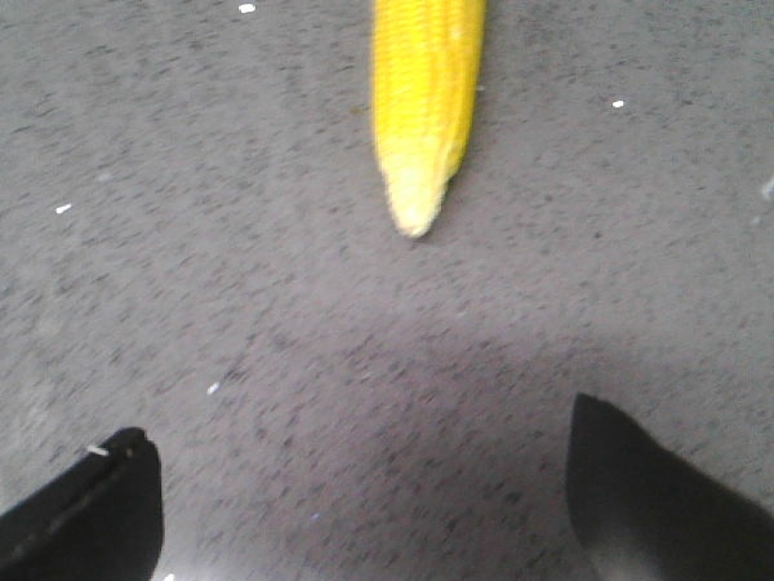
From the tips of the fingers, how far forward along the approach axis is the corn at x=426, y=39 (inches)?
7.8 in along the approach axis.
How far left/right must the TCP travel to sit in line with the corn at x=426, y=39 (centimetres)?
For the corn at x=426, y=39: 2.5 cm to the right.
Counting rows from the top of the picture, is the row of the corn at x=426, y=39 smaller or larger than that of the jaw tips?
The row number is smaller for the corn at x=426, y=39.
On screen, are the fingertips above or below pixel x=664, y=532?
The fingertips appear above pixel x=664, y=532 in the frame.
